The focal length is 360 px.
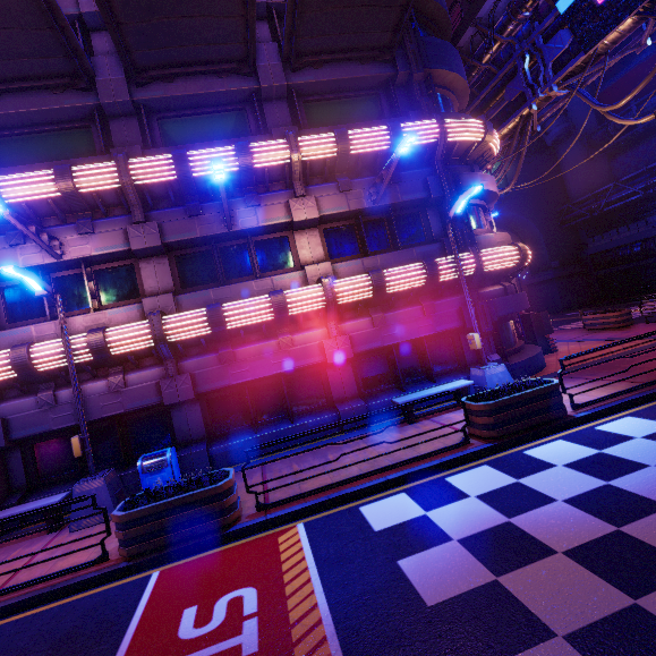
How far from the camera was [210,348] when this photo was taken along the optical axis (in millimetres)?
11073

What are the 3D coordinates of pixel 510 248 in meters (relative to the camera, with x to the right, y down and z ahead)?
(6.27, -2.76, 12.70)

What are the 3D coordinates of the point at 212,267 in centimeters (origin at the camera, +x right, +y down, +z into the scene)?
(-384, -201, 1179)

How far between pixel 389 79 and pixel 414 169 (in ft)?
11.4

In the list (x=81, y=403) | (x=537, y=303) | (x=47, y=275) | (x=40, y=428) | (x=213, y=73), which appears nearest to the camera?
(x=81, y=403)

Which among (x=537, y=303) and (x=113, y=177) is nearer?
(x=113, y=177)

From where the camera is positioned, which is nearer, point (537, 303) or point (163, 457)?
point (163, 457)

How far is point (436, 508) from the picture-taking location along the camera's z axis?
6.40 meters

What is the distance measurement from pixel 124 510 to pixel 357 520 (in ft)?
14.5

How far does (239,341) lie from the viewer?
11266 millimetres

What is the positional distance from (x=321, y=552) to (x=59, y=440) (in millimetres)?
9144

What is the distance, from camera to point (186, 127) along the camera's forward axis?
39.1ft

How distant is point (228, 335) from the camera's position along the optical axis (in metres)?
10.8

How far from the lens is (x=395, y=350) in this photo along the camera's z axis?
1283 cm

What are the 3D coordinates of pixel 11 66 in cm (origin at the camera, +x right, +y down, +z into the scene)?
(-893, -740, 965)

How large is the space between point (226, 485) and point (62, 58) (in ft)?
40.9

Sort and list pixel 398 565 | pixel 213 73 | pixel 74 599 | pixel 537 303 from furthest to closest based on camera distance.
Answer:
1. pixel 537 303
2. pixel 213 73
3. pixel 74 599
4. pixel 398 565

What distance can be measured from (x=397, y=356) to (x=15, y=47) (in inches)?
563

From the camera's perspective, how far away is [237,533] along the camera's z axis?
22.4ft

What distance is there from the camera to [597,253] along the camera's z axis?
3910cm

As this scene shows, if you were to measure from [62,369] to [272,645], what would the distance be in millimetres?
9033

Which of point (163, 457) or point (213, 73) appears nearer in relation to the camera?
point (163, 457)

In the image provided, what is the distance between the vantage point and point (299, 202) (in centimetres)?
1168
